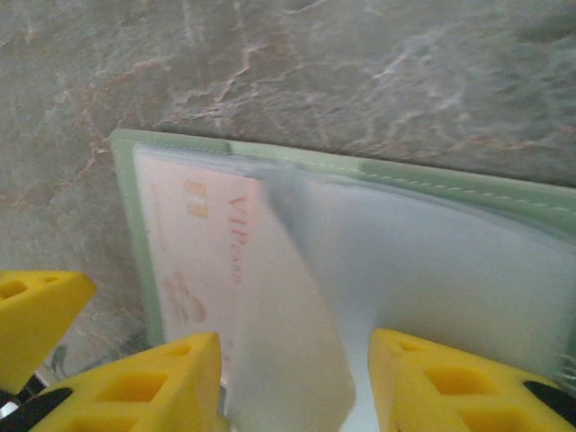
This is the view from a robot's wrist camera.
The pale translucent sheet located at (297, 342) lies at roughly 10.8 cm from the camera.
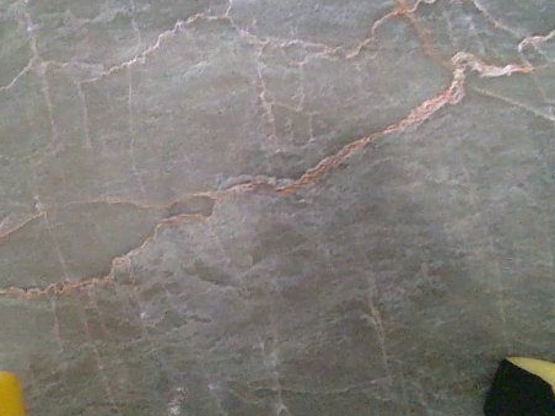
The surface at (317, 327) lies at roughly 9.7 cm from the camera.
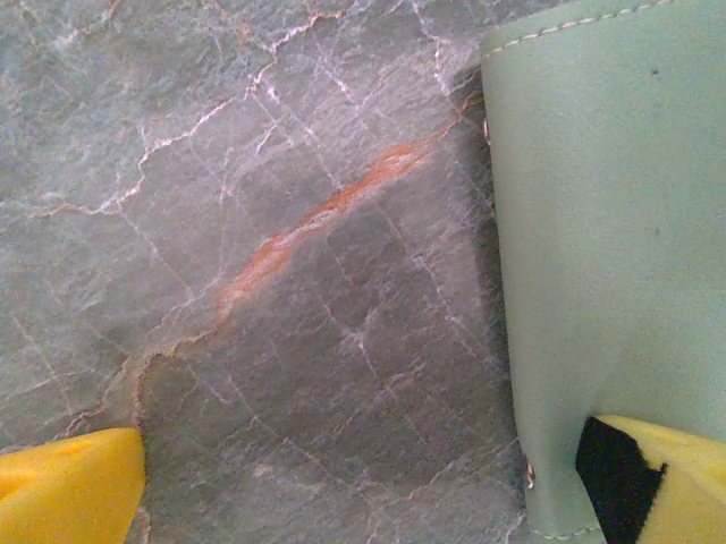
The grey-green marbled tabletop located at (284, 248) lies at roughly 9.3 cm from the camera.
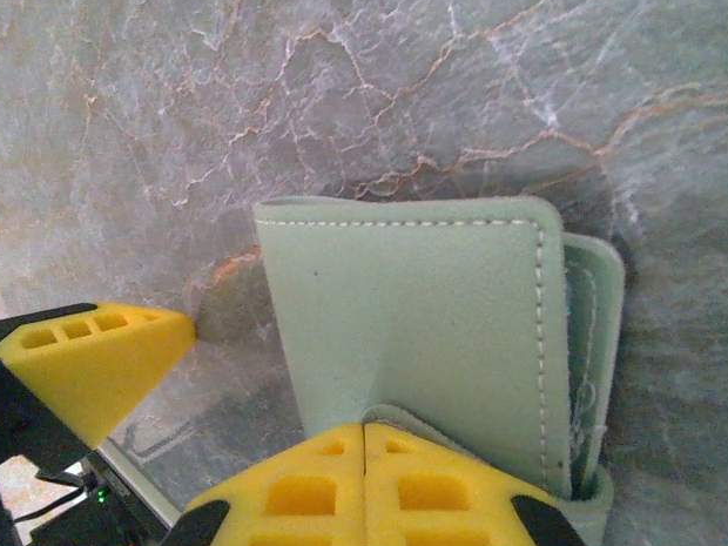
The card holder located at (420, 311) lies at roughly 7.7 cm from the camera.
